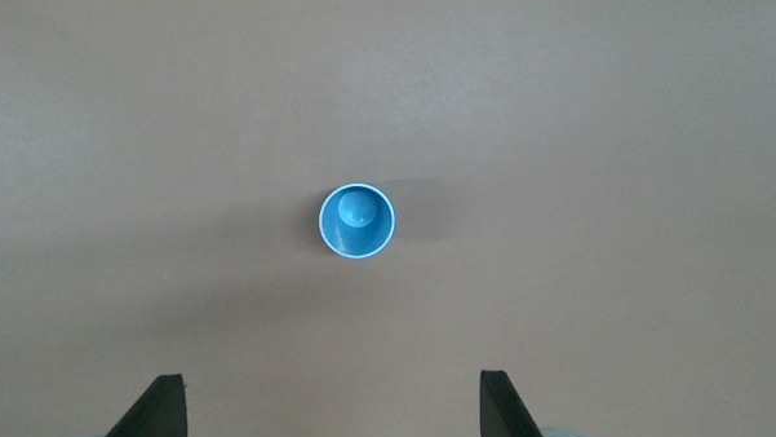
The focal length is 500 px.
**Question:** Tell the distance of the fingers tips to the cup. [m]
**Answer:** 0.443 meters

